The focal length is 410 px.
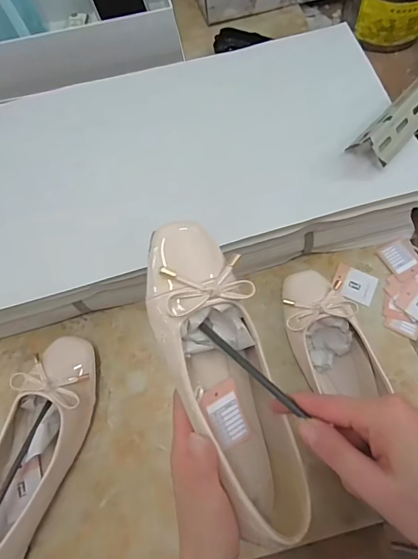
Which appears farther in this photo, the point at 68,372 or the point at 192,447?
the point at 68,372

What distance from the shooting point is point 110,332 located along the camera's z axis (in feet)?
1.620

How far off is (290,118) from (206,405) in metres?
0.354

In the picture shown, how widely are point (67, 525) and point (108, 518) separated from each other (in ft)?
0.135

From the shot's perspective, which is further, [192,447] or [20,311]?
[20,311]

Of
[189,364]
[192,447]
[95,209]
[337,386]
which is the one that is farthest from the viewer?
[95,209]

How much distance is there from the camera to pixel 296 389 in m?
0.463

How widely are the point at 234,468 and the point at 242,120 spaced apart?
38.7 centimetres

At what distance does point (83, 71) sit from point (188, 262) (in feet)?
1.549

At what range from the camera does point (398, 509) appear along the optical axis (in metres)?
0.233

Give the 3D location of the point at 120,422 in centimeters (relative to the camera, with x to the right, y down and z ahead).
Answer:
(-9.3, 14.9, 45.6)

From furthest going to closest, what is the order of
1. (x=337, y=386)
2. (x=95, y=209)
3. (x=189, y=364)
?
(x=95, y=209) → (x=337, y=386) → (x=189, y=364)

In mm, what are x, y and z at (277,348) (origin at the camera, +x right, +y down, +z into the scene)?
(78, 76, 473)

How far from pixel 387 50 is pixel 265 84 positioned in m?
0.294

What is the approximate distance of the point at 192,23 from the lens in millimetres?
656

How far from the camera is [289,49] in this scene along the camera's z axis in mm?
481

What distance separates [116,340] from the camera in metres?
0.488

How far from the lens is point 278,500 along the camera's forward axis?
1.114ft

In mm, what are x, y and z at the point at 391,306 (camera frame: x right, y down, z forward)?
(210, 30, 467)

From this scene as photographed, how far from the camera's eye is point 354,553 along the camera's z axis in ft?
1.297

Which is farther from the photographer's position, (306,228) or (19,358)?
(19,358)

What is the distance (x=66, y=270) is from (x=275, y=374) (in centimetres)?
25.8

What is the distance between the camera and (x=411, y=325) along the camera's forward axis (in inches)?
17.95
